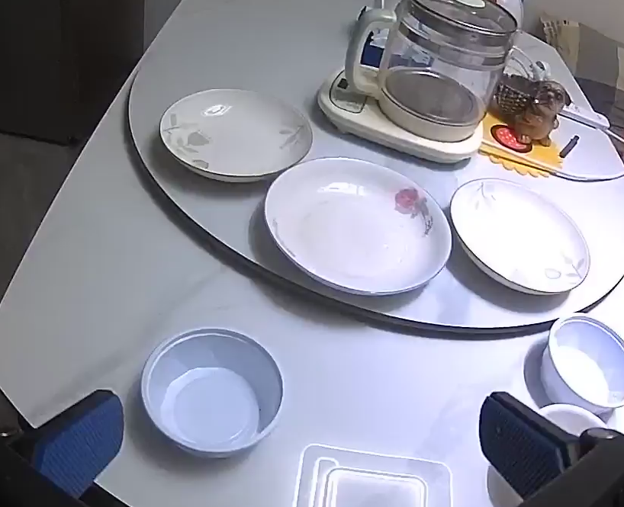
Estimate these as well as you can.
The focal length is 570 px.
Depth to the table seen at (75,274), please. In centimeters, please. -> Estimated at 56 cm.
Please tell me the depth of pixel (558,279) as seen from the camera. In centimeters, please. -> Its depth is about 63 cm.
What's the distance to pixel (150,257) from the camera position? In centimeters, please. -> Somewhere near 60 cm.
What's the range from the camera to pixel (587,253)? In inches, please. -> Roughly 25 in from the viewpoint.
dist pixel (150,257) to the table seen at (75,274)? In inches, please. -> Close to 3 in.
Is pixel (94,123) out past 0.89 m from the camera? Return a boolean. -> True
